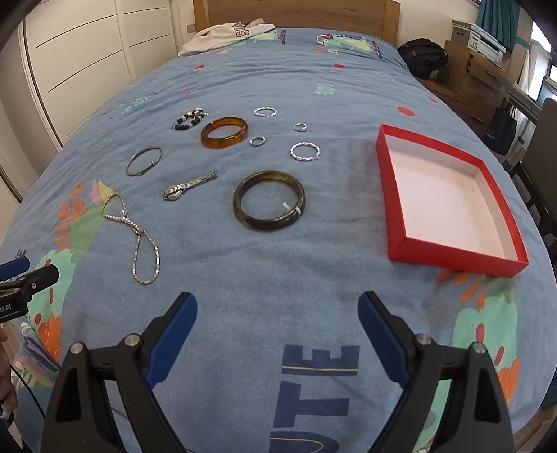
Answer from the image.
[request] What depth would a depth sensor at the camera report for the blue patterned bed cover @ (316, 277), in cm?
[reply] 18.5cm
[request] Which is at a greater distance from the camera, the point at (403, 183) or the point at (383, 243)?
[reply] the point at (403, 183)
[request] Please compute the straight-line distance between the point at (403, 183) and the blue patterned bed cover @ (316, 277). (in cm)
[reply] 17.9cm
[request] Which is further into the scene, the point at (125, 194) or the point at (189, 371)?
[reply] the point at (125, 194)
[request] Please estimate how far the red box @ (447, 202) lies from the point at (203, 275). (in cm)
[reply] 31.2cm
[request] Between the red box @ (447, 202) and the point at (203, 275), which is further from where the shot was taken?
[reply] the red box @ (447, 202)
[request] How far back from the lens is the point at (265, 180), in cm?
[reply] 25.2cm
